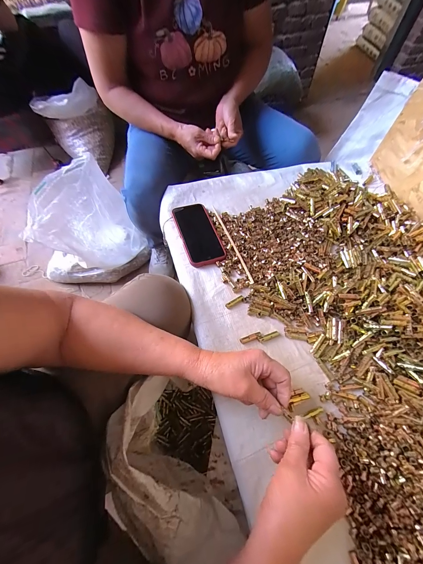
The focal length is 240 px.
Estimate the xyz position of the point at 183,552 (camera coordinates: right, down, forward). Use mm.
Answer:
(-40, 392, 346)

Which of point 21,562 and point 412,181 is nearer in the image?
point 21,562

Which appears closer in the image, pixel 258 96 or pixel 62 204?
pixel 62 204

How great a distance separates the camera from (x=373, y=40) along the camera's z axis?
5.916ft

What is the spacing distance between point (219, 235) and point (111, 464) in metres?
0.437

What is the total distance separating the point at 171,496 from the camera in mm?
341

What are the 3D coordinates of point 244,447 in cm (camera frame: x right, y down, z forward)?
(4.8, 24.1, 34.8)

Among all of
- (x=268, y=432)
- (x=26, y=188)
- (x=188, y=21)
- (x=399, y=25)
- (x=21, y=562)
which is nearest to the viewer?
(x=21, y=562)

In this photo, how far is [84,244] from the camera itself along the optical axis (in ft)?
2.196

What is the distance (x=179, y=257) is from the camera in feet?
1.657

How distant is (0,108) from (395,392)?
133.9 cm

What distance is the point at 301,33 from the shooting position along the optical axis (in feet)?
4.265

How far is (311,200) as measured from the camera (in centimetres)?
55.1

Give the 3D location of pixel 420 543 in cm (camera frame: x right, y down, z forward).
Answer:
(24.2, 30.3, 27.6)

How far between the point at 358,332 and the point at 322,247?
0.194 m

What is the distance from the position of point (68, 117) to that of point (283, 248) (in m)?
0.999

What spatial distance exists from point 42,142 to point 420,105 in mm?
1227

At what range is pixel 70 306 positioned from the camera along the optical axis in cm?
32.6

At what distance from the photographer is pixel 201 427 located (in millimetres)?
663

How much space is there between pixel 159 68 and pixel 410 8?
76.14 inches

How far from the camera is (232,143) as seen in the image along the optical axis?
61.3 centimetres

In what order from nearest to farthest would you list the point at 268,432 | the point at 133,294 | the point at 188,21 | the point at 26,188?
1. the point at 268,432
2. the point at 133,294
3. the point at 188,21
4. the point at 26,188

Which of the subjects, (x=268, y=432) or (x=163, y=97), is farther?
(x=163, y=97)
